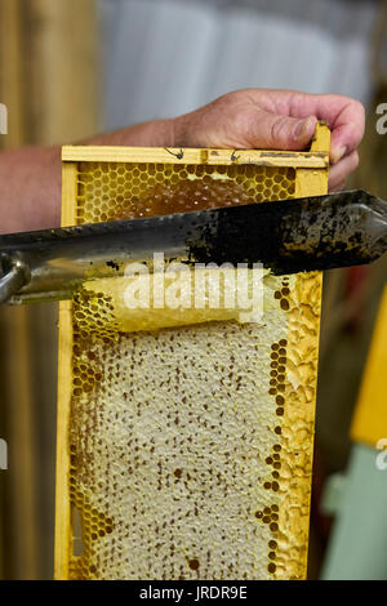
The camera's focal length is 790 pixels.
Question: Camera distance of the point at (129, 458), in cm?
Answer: It's 48.7 centimeters away.

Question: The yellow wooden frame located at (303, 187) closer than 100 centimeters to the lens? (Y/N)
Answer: Y

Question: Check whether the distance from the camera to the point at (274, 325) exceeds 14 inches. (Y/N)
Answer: Y

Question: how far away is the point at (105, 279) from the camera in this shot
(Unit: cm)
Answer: 45.1 centimeters or so.

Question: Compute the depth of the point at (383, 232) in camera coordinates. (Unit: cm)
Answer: The point at (383, 232) sits about 42.5 centimeters away.

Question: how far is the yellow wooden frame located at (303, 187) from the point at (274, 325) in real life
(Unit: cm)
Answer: Roughly 8.2 centimeters in a straight line.

